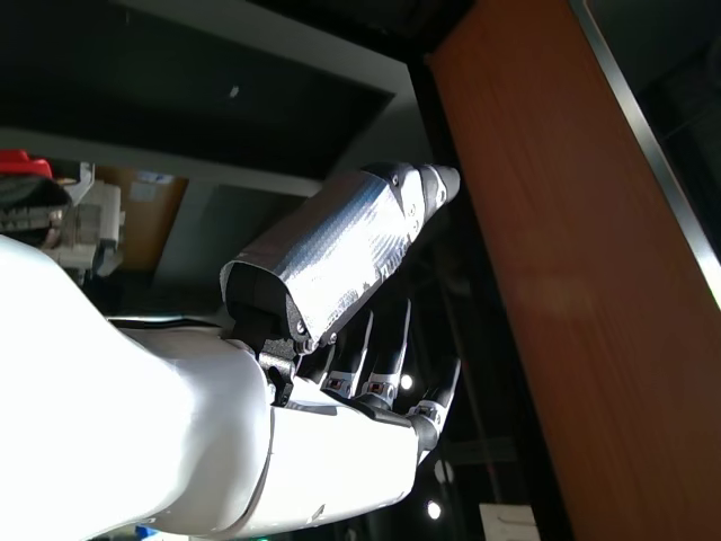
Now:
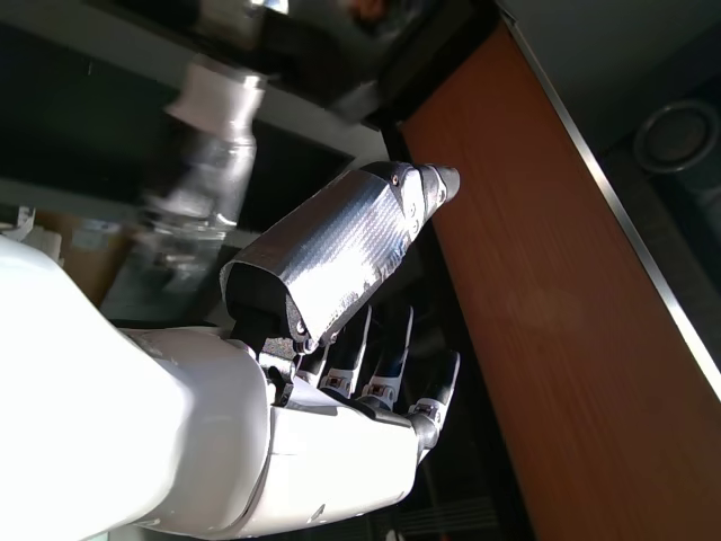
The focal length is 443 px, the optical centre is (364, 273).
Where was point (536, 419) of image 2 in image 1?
[555, 352]
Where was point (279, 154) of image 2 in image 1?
[318, 96]
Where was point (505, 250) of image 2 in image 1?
[529, 186]
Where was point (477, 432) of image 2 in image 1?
[497, 363]
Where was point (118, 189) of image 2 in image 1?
[166, 141]
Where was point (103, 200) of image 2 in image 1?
[153, 152]
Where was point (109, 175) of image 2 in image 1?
[156, 127]
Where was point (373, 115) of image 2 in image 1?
[399, 46]
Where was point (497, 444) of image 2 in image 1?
[517, 375]
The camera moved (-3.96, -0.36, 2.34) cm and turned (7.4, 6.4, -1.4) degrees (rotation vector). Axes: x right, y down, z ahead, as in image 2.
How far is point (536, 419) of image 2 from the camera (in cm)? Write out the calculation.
Match in image 1: (555, 352)
Lens distortion: small
Without the rotation = (555, 352) rotated by (-7.4, -6.4, 1.4) degrees = (501, 412)
Disparity in x = 501 − 536 = -35 px
Pixels from centre = 501 − 364 = 137 px
Depth = (focal length × move right − pixels from centre × move ahead) ÷ disparity = (443 × (-3.96) − 137 × 2.34) ÷ (-35) = (-1754.28 − 320.58) ÷ (-35) = -2074.86 ÷ (-35) = 59.3 cm
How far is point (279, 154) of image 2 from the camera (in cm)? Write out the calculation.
Match in image 1: (318, 96)
Lens distortion: small
Without the rotation = (318, 96) rotated by (-7.4, -6.4, 1.4) degrees = (274, 155)
Disparity in x = 274 − 279 = -5 px, too small to triangulate
Depth ≈ 259.0 cm
